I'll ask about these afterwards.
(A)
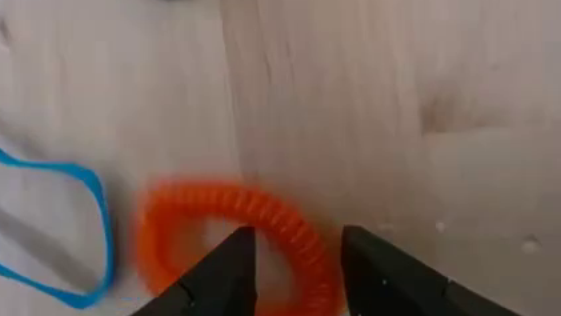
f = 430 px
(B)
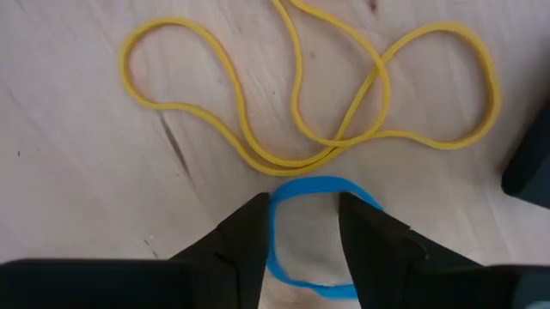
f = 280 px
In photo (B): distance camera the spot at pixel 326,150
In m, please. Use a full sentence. Relative to the camera, the spot at pixel 326,150 sits at a depth of 0.102 m.
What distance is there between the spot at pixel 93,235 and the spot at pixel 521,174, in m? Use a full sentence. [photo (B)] distance from the spot at pixel 93,235 to the spot at pixel 521,174 is roughly 0.173 m
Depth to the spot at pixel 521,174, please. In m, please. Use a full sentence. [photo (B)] Along the camera's viewing axis, the spot at pixel 521,174 is 0.094 m out.
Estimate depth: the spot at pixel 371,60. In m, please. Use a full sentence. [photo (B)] Seen from the camera, the spot at pixel 371,60 lies at a depth of 0.094 m.
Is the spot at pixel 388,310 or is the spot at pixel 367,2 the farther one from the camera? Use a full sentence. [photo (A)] Of the spot at pixel 388,310 and the spot at pixel 367,2, the more remote from the camera is the spot at pixel 367,2.
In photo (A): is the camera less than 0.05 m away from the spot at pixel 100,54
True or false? False
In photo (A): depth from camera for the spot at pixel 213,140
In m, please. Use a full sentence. The z-distance from the camera to the spot at pixel 213,140 is 0.112 m.
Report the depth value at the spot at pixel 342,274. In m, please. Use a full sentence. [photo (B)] The distance from the camera to the spot at pixel 342,274 is 0.116 m.
